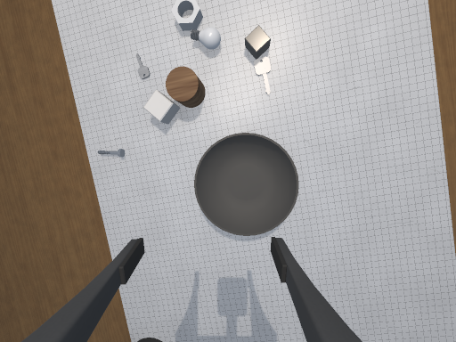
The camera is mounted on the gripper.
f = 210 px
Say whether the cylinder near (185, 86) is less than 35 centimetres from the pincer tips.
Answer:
yes
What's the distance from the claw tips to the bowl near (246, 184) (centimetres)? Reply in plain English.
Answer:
The distance separating the bowl near (246, 184) from the fingertips is 23.0 centimetres.
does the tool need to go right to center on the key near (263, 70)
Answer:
yes
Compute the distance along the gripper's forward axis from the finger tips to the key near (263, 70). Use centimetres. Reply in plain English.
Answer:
Depth-wise, along the approach, the key near (263, 70) lies in front of the fingers by 24.7 centimetres.
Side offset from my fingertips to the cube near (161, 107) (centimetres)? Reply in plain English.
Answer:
The sideways correction needed to align the end effector with the cube near (161, 107) is 8.6 centimetres left.
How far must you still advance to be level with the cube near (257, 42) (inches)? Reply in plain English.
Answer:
Along the tool axis, the cube near (257, 42) sits beyond the tool tip by 9.1 inches.
